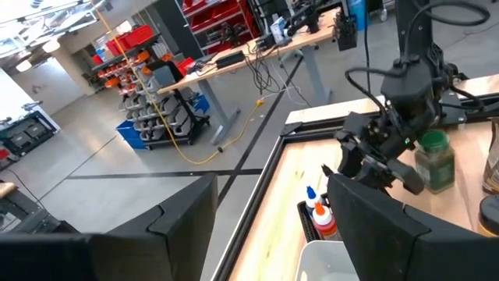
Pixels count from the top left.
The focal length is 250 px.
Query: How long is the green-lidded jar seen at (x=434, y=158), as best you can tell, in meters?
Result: 0.114 m
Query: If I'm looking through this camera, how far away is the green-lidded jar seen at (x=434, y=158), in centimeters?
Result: 40.5 cm
